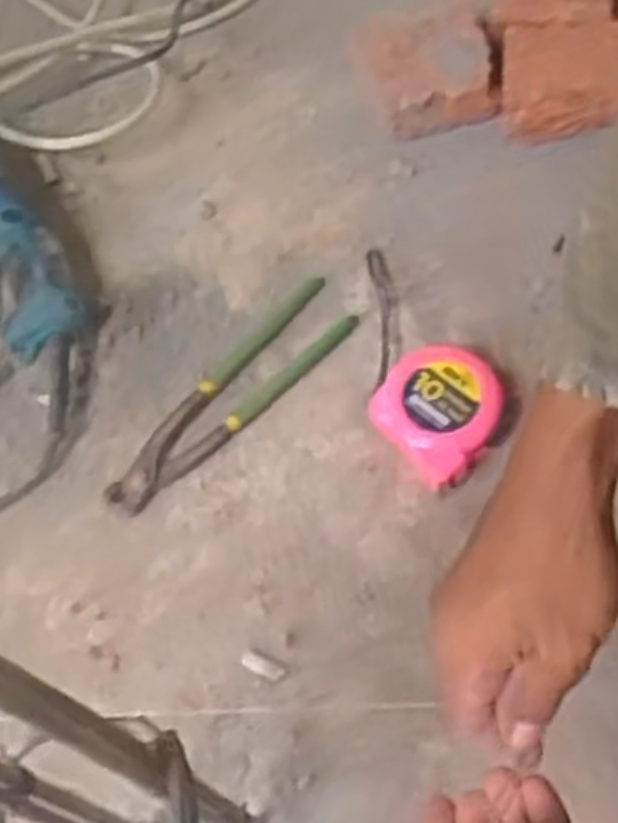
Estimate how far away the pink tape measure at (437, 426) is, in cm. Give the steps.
Edge pixels: (398, 359), (480, 458)
Physical size ≈ 9.0 cm
Size in pixels = √((480 − 398)² + (458 − 359)²) = 129 px
Focal length ≈ 1170 px
Distance from the camera = focal length × physical size / size in pixels = 1170 × 9.0 / 129 = 81.6 cm
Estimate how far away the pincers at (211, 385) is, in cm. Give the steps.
Edge pixels: (125, 512), (348, 313)
Physical size ≈ 21.5 cm
Size in pixels = √((348 − 125)² + (512 − 313)²) = 299 px
Distance from the camera = focal length × physical size / size in pixels = 1170 × 21.5 / 299 = 84.1 cm
